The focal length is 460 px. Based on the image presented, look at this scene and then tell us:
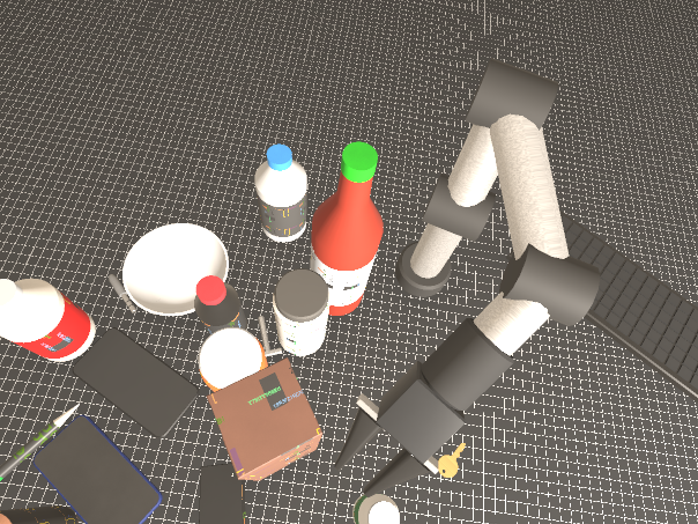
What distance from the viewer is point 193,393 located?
57.2 cm

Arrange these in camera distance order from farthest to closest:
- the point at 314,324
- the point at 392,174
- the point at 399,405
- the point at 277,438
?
the point at 392,174, the point at 314,324, the point at 399,405, the point at 277,438

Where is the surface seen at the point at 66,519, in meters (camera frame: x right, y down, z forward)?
(-0.294, 0.268, 0.486)

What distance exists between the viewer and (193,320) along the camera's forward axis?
2.032 feet

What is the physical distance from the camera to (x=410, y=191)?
742mm

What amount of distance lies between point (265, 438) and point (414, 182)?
496 mm

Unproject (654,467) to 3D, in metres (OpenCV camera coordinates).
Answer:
(0.393, 0.265, 0.591)

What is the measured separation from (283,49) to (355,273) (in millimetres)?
544

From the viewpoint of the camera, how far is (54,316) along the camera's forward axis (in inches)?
19.93

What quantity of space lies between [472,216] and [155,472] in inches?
18.16

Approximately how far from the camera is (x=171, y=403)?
1.854 feet

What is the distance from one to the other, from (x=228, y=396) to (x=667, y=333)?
2.028 feet

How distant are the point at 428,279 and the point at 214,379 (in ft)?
1.03

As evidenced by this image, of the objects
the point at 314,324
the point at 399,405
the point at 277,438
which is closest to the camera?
the point at 277,438

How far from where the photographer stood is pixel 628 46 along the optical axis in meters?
0.95

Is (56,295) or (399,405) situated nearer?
(399,405)

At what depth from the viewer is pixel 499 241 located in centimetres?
71.7

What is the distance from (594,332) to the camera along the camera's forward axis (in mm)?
665

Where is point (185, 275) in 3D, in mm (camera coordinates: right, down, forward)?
(-226, 19, 641)

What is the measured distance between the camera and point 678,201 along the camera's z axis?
78.4 cm

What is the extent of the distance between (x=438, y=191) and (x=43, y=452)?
0.53 metres

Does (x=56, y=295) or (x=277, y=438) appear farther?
(x=56, y=295)
